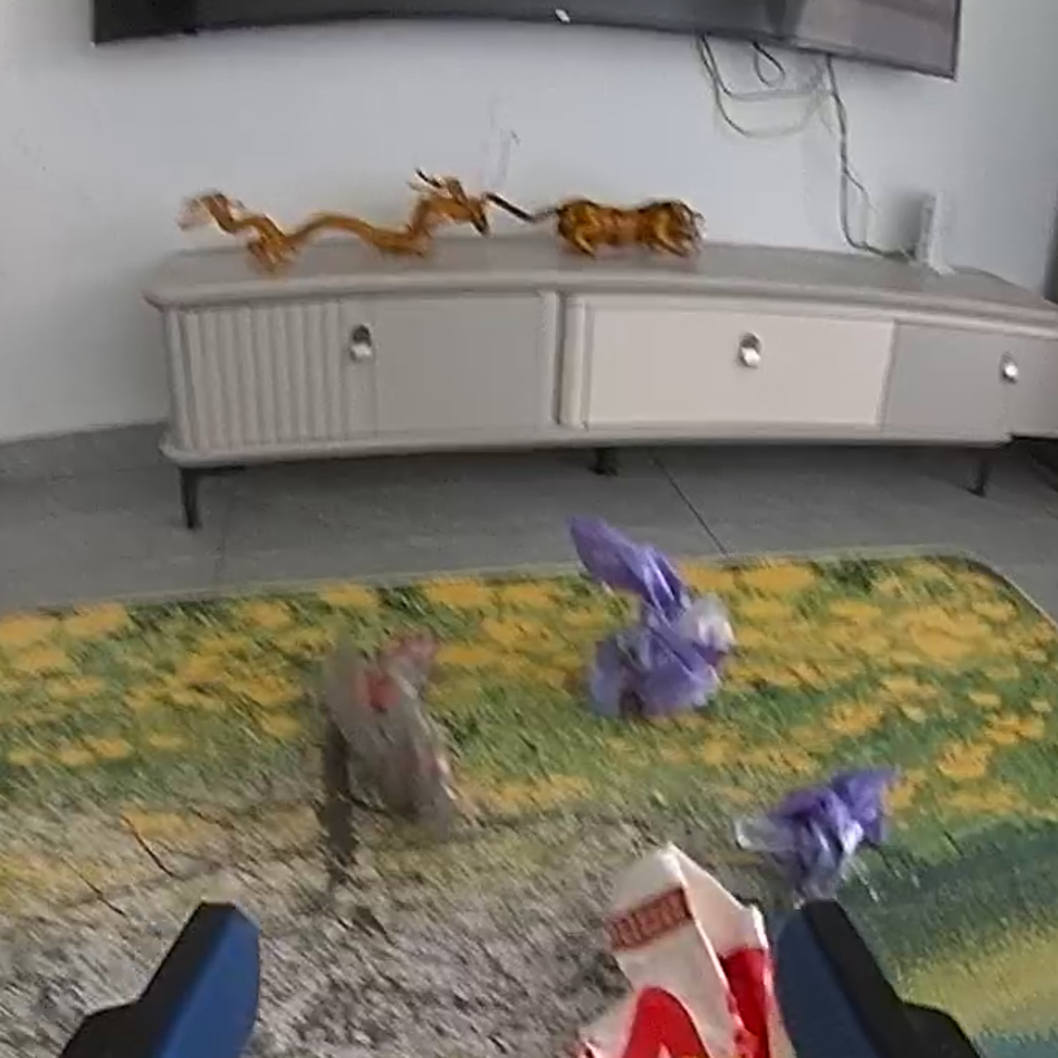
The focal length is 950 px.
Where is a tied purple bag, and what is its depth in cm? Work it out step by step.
Position in the image: (657, 665)
Edges: (647, 546), (668, 715)
Apparent size = √((668 − 647)² + (715 − 546)²) = 170 px
Physical size ≈ 7.3 cm
Distance from the camera = focal length × physical size ÷ apparent size = 950 × 7.3 ÷ 170 = 40.8 cm
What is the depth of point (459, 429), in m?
1.49
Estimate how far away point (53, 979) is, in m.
0.28
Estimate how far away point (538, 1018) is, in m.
0.28
